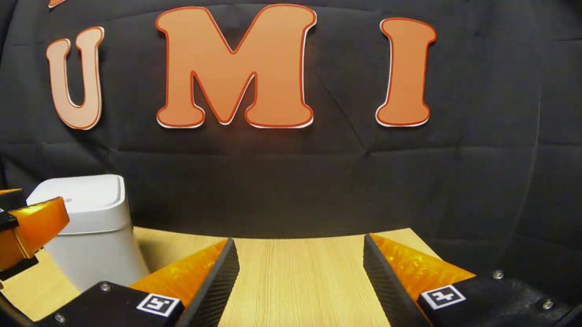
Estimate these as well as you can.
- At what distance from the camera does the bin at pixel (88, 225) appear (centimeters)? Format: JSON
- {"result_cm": 27.2}
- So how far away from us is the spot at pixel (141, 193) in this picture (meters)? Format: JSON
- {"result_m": 0.588}
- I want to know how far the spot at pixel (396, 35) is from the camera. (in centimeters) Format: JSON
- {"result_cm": 50.3}
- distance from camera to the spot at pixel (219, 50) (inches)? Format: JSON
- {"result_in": 18.9}
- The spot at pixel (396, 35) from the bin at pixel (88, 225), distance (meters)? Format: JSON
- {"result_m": 0.761}
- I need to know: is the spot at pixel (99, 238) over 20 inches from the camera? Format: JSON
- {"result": false}
